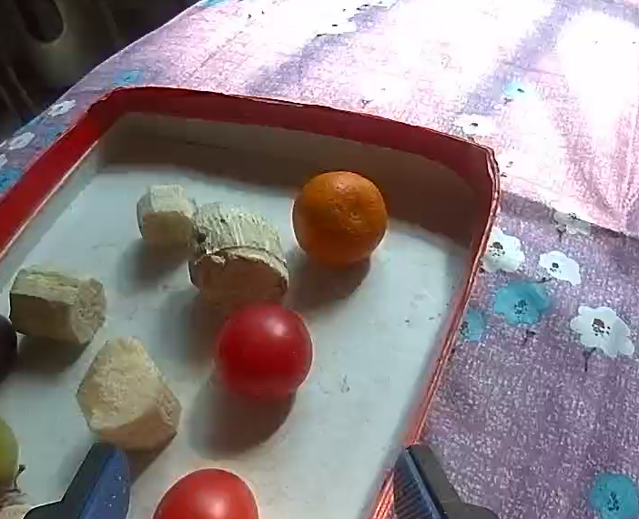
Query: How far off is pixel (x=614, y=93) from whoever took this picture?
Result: 28.8 centimeters
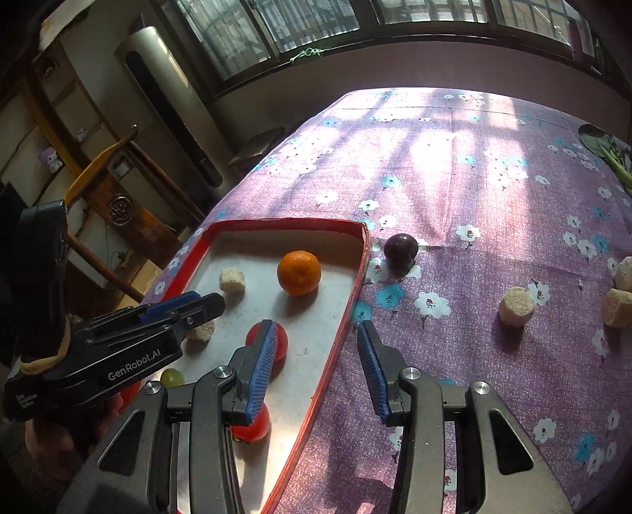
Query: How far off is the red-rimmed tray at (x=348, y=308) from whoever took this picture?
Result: 15.4 centimeters
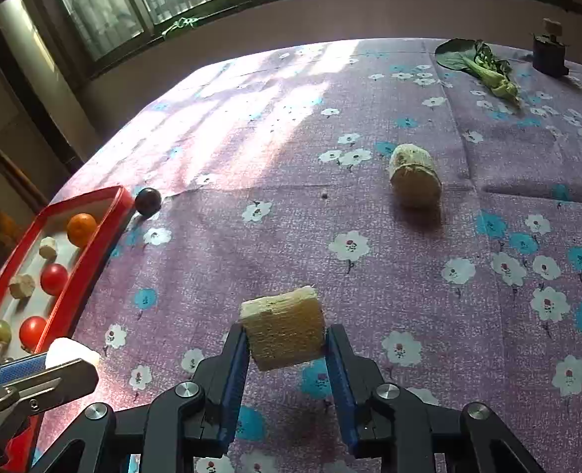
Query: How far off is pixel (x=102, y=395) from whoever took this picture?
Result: 15.7 centimeters
